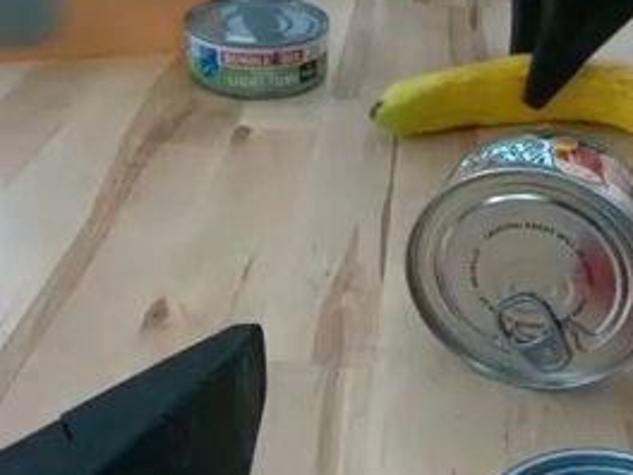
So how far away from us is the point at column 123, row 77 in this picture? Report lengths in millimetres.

481mm

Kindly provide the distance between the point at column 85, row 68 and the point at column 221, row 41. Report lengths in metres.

0.09m

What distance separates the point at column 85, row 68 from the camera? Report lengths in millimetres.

490mm

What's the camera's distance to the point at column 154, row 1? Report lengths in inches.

19in

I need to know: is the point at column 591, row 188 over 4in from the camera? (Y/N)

Y

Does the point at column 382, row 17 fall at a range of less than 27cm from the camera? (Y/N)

N

